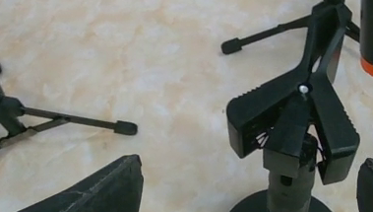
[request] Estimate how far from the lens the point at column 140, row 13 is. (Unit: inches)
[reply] 20.8 inches from the camera.
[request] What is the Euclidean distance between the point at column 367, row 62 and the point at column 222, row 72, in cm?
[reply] Somewhere around 23.9 centimeters.
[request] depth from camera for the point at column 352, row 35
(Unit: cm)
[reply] 43.5 centimeters from the camera.
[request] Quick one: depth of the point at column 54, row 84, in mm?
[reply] The point at column 54, row 84 sits about 485 millimeters away.
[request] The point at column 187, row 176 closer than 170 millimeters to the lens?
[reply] nope
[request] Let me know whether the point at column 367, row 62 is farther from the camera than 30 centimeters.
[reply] nope
